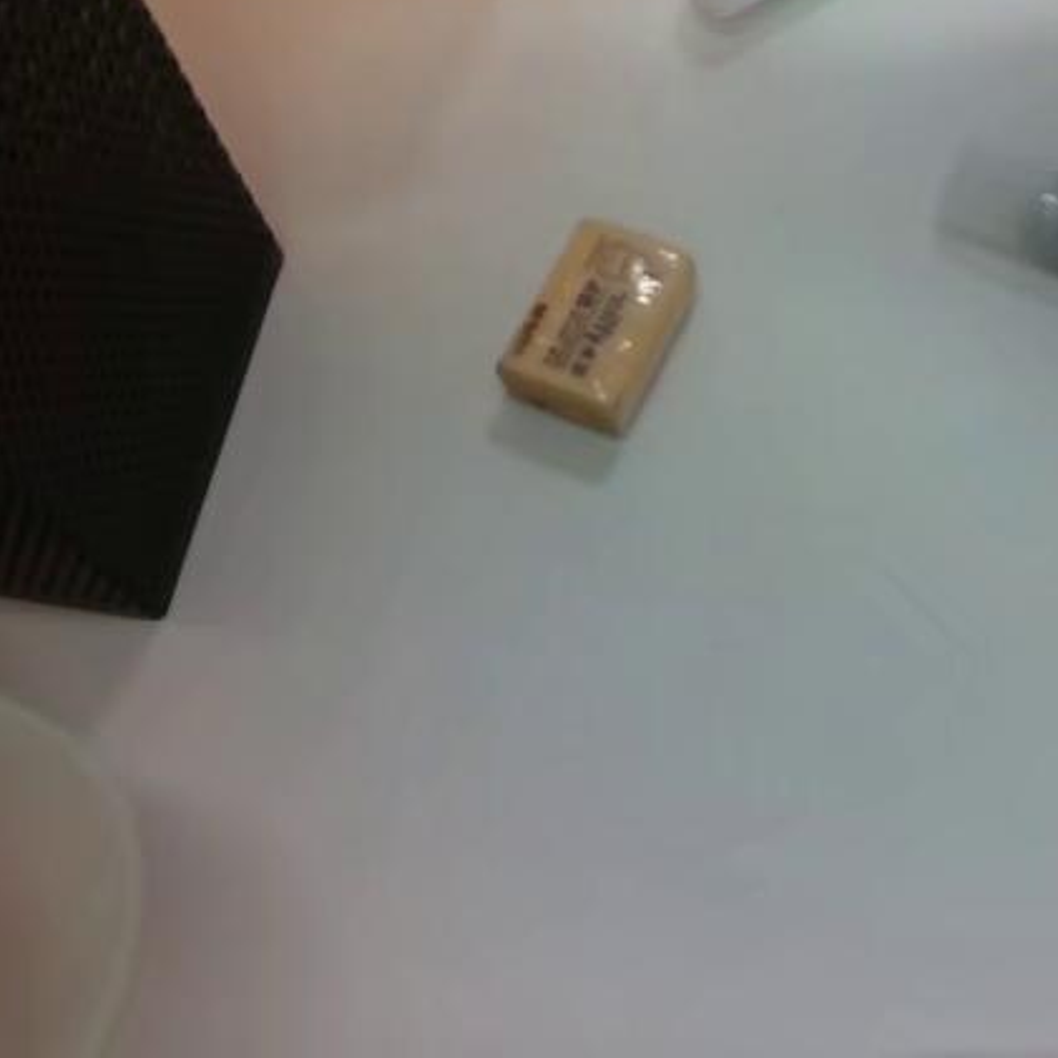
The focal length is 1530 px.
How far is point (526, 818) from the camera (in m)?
0.233
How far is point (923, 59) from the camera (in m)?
0.288
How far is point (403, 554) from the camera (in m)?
0.252
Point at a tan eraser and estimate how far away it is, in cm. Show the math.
Pixel: (589, 348)
Edges: (556, 411), (642, 238)
Apparent size = √((642 − 556)² + (411 − 238)²) = 193 px
Real size ≈ 3.4 cm
Depth = focal length × real size ÷ apparent size = 1530 × 3.4 ÷ 193 = 27.0 cm
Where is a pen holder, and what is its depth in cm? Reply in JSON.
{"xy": [86, 247], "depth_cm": 20.9}
